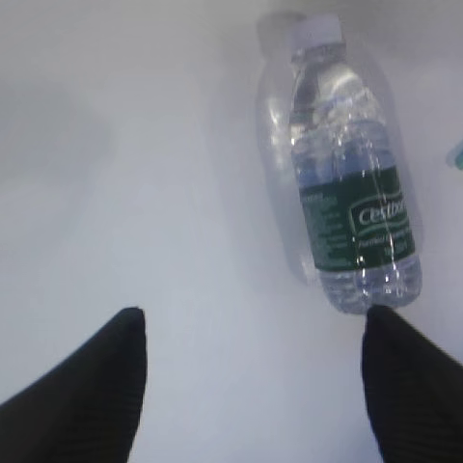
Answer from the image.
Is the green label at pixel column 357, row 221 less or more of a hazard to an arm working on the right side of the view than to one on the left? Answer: more
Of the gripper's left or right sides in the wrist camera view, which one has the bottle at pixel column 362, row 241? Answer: right
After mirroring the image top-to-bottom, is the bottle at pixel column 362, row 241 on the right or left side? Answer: right
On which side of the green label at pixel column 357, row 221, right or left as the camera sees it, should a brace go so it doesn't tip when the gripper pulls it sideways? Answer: left
